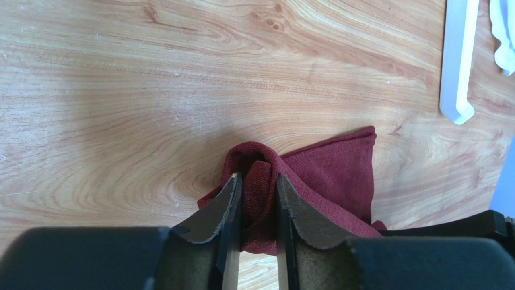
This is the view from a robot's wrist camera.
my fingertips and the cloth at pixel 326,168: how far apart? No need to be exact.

The gap from the gripper tips to the cloth at pixel 326,168 is around 10 cm.

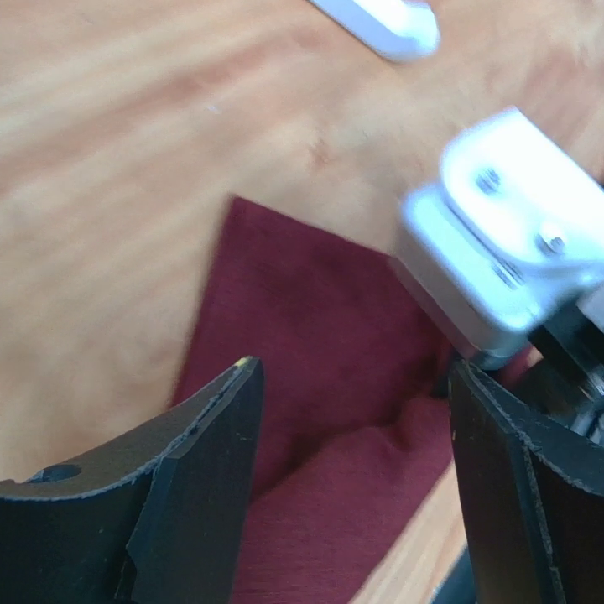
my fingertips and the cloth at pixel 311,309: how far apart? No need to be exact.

The gap from the gripper tips to the cloth is around 12 cm.

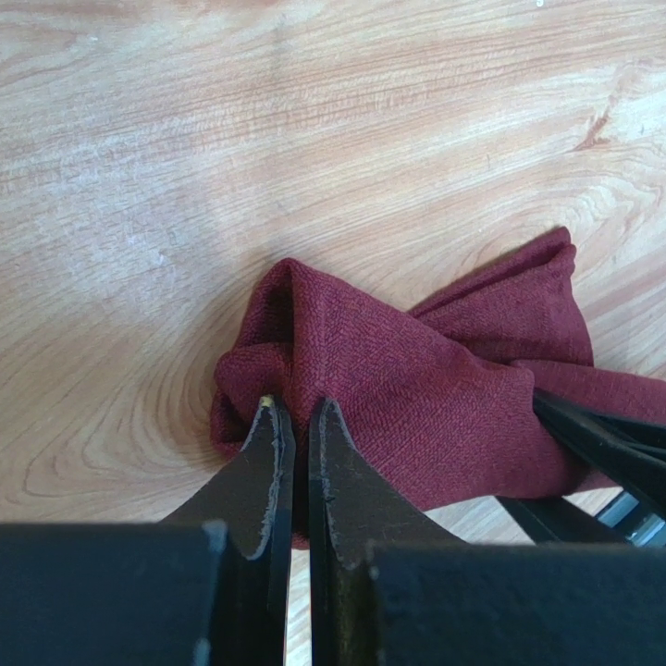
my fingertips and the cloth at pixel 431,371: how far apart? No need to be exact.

The gap from the gripper tips to the cloth is around 5 cm.

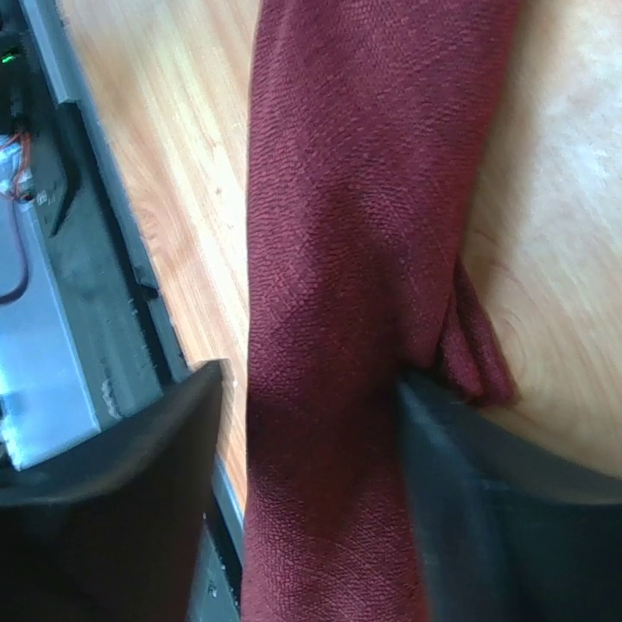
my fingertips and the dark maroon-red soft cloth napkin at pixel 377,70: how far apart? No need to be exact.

The gap from the gripper tips to the dark maroon-red soft cloth napkin is around 8 cm.

